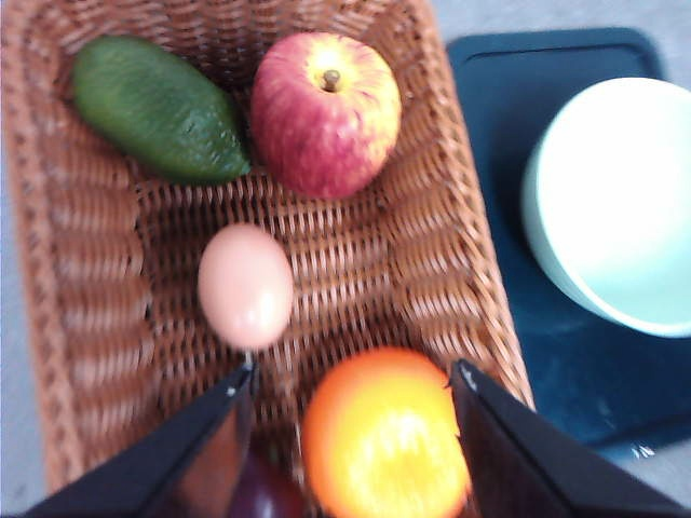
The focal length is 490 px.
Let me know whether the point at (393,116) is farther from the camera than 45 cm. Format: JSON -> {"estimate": false}
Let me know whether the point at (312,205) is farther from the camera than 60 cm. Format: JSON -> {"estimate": false}
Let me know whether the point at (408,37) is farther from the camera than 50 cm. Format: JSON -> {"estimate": false}
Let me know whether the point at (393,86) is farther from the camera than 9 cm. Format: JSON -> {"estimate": true}
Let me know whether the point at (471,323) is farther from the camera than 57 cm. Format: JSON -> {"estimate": false}
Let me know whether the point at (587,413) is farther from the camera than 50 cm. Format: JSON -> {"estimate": false}
